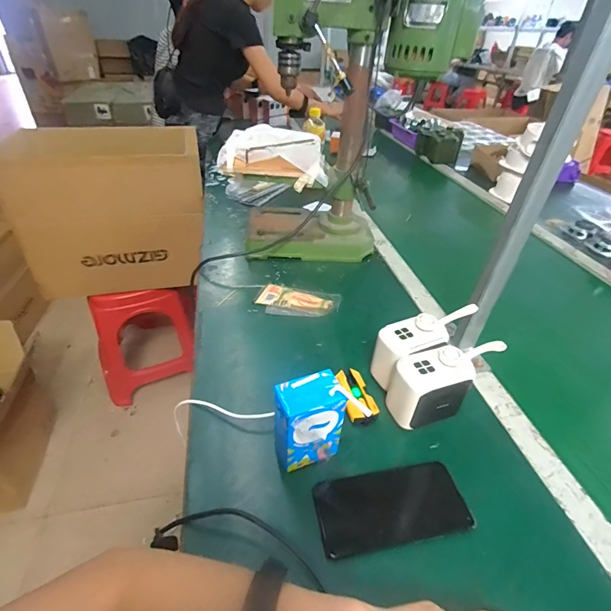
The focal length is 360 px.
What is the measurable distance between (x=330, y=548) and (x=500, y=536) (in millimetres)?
172

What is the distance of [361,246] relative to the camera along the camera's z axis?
0.795 meters

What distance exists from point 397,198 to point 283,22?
62.0 cm

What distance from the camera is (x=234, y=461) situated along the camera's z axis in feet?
1.354

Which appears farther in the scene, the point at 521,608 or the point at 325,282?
the point at 325,282

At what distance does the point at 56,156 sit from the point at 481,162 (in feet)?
4.726

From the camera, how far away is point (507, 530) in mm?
369

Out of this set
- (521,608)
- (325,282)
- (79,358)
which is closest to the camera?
(521,608)

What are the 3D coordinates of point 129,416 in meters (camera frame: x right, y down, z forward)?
(-0.687, 0.435, 1.424)

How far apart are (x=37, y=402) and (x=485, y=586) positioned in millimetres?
1441

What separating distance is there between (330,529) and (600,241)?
0.954 m

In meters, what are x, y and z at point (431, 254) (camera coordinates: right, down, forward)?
(0.313, -0.127, 0.906)

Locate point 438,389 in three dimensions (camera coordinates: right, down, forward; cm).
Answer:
(15.0, 9.5, 41.3)

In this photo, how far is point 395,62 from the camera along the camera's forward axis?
630 mm

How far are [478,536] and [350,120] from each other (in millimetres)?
676

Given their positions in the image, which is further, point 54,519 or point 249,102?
point 249,102

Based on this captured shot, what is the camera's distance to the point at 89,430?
1.392 m

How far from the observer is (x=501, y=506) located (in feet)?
1.270

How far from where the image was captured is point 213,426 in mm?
447

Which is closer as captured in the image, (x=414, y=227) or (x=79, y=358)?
(x=414, y=227)

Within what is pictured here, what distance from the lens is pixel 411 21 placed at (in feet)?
1.919

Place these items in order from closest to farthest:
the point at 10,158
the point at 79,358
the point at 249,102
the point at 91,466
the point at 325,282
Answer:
the point at 325,282
the point at 10,158
the point at 91,466
the point at 249,102
the point at 79,358

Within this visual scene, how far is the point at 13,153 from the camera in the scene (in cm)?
105.3
